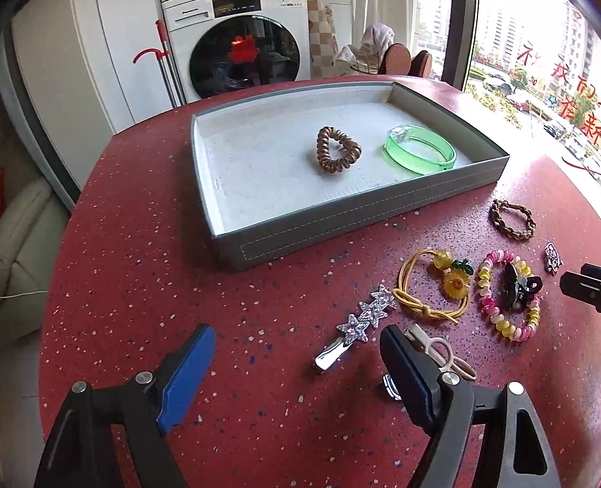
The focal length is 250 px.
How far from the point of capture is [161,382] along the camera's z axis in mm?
66

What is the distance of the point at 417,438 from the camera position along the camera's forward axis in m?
0.088

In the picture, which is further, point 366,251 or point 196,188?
point 196,188

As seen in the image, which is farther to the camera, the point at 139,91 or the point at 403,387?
the point at 139,91

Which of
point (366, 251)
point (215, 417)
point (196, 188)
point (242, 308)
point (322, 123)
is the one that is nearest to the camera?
point (215, 417)

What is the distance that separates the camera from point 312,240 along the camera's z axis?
15.7 centimetres

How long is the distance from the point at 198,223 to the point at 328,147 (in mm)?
140

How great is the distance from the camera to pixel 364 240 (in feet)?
0.543

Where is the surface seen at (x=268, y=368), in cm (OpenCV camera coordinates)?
(-1.6, 6.5, 11.8)

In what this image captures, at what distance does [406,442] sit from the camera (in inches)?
3.46

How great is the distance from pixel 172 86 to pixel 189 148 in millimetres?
707

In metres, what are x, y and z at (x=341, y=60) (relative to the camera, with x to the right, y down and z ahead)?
(0.165, -0.741, 0.799)

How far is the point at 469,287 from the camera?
129 mm

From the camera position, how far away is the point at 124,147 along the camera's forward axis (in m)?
0.302

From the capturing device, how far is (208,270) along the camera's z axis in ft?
0.515

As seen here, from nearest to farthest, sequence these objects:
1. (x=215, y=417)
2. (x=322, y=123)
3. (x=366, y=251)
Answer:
(x=215, y=417)
(x=366, y=251)
(x=322, y=123)

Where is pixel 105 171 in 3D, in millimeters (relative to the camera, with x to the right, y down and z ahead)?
(-280, -111, 268)

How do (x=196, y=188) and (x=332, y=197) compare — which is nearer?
(x=332, y=197)

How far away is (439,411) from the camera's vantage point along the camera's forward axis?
0.056m

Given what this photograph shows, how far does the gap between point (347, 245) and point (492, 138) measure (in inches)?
13.26

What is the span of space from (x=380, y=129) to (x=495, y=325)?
232mm

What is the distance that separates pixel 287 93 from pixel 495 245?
27.9cm

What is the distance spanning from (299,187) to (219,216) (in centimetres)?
6.6
